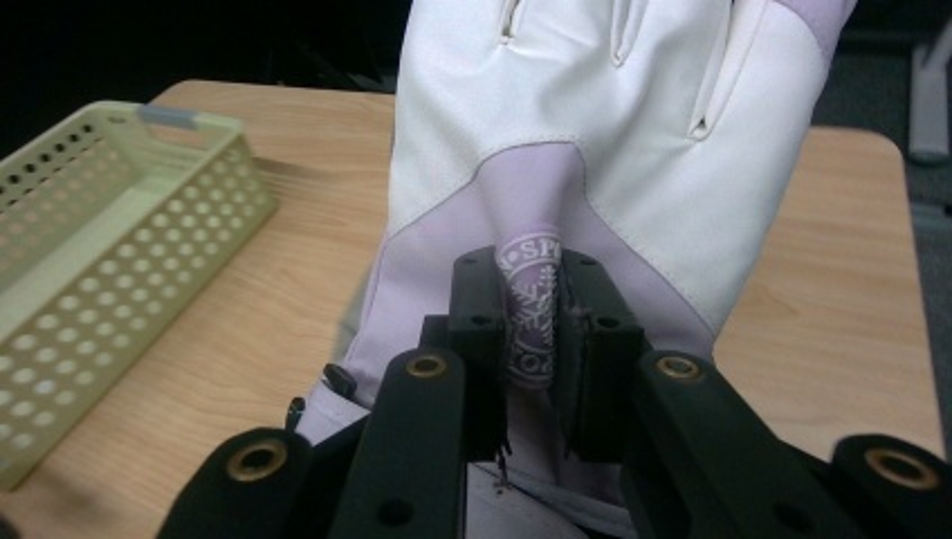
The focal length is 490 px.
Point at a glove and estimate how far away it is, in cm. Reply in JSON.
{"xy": [602, 117], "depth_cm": 11.2}
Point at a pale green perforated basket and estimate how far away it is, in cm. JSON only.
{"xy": [126, 160], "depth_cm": 48.7}
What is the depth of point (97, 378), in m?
0.327
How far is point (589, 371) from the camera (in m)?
0.074
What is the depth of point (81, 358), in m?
0.314
